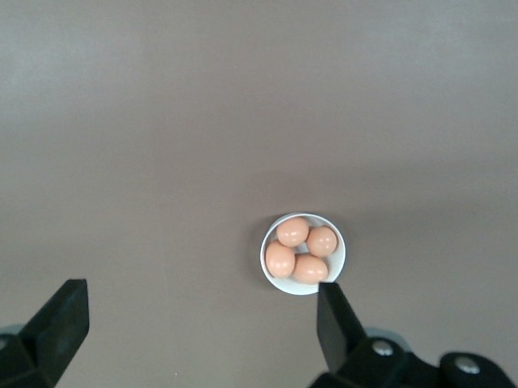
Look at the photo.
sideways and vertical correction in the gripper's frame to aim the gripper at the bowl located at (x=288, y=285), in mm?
right by 95 mm; down by 181 mm

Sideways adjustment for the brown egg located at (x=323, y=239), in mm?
right by 141 mm

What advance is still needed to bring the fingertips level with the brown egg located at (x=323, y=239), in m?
about 0.368 m

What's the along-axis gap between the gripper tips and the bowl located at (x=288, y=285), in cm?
about 37.3 cm

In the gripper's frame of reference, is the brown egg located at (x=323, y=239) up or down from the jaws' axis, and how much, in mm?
down by 112 mm

